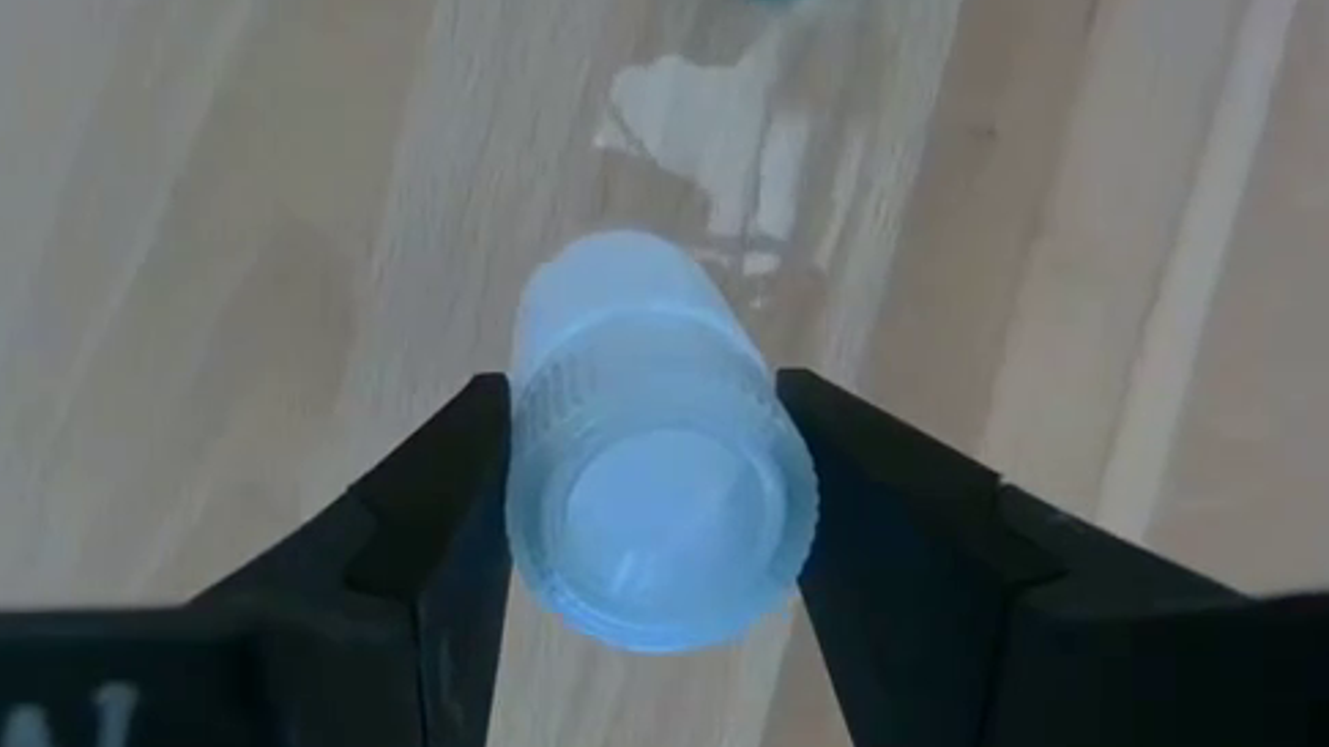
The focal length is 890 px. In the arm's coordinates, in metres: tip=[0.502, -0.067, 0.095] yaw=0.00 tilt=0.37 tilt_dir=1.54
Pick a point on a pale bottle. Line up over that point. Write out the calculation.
Pale bottle: at (654, 466)
Spot straight below the gripper: (649, 415)
Gap right in the picture ≈ -0.002 m
Gap up in the picture ≈ -0.001 m
Picture right, in the arm's axes = (cos(yaw), sin(yaw)) = (cos(0.00), sin(0.00)) = (1.000, 0.000)
Picture up, in the arm's axes = (-sin(yaw), cos(yaw)) = (0.000, 1.000)
Move = gap right × picture right + gap up × picture up = -0.002 × (1.000, 0.000) + (-0.001) × (0.000, 1.000) = (-0.002, -0.001) m
Goal = tip + move = (0.502, -0.067) + (-0.002, -0.001) = (0.500, -0.068) m
Distance to move = √((-0.002)² + (-0.001)²) = 0.002 m
Lined up to begin with (within 0.02 m)? 0.002 < 0.02, so yes
